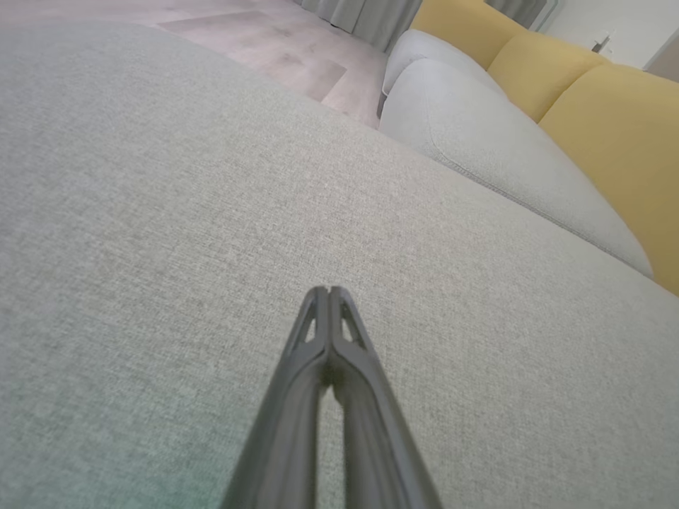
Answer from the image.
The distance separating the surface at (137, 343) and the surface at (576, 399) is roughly 231 millimetres.
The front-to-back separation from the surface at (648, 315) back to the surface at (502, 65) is 1887 millimetres.
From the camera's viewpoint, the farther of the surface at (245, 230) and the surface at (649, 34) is the surface at (649, 34).
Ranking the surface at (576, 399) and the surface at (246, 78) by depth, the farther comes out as the surface at (246, 78).
